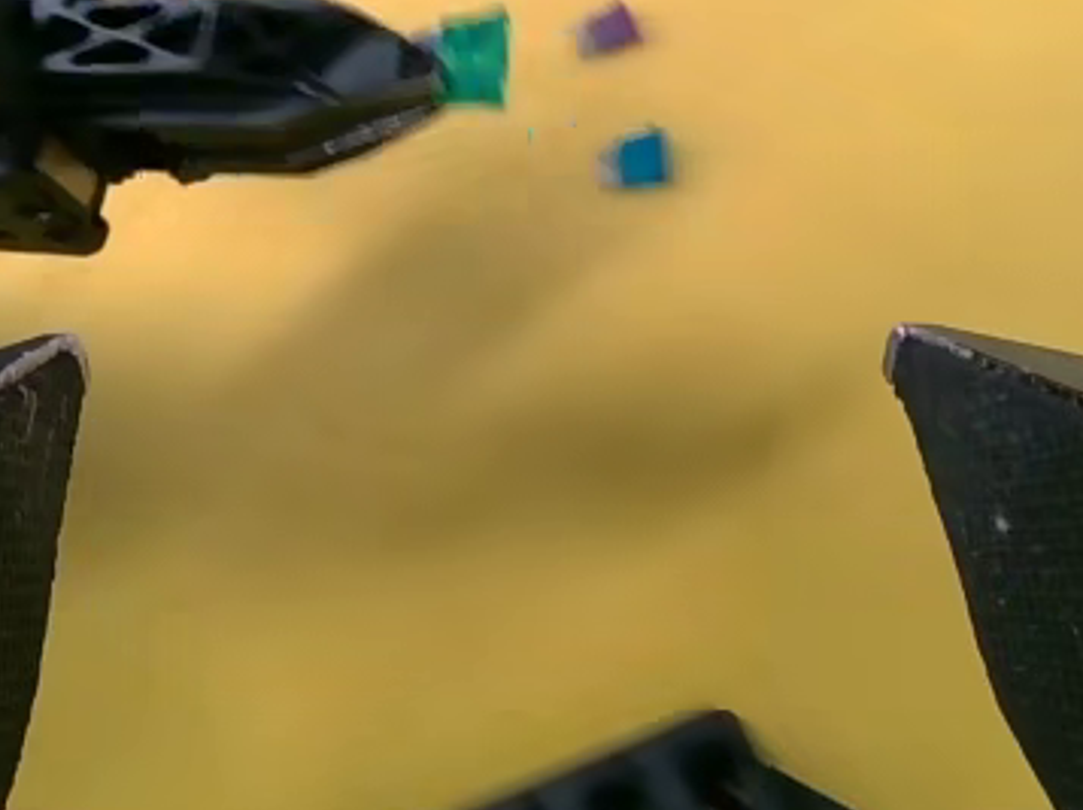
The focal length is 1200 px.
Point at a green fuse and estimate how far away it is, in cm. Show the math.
Position in the image: (474, 43)
Opposite edges: (470, 16), (470, 104)
Size in the image = 104 - 16 = 88 px
Physical size ≈ 1.6 cm
Distance = focal length · physical size / size in the image = 1200 · 1.6 / 88 = 21.8 cm
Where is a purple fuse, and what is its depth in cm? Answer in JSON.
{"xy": [608, 31], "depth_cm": 35.3}
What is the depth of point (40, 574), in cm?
9.0
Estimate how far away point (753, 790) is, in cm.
16.6
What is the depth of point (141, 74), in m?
0.210
